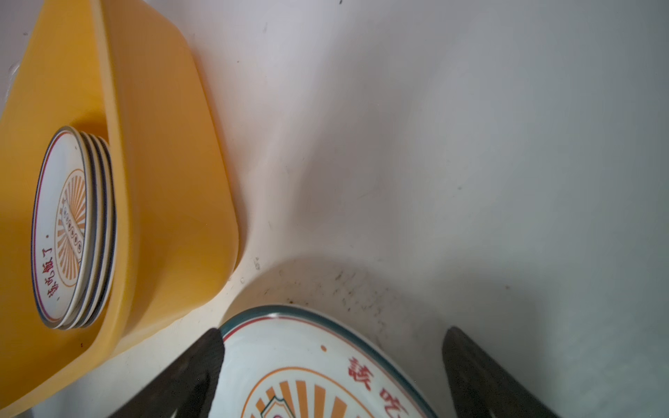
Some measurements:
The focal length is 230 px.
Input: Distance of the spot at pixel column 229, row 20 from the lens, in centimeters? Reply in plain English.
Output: Around 18.1 cm.
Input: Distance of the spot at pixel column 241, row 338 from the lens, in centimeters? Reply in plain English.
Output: Around 13.8 cm.
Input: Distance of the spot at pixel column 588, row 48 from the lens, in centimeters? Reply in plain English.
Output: Around 8.4 cm.
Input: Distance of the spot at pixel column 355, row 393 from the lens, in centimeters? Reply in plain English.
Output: Around 10.6 cm.
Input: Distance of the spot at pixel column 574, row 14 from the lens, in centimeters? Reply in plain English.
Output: Around 8.6 cm.
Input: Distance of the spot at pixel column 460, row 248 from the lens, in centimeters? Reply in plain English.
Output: Around 9.9 cm.
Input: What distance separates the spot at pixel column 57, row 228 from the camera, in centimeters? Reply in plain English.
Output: I'd estimate 26.5 cm.
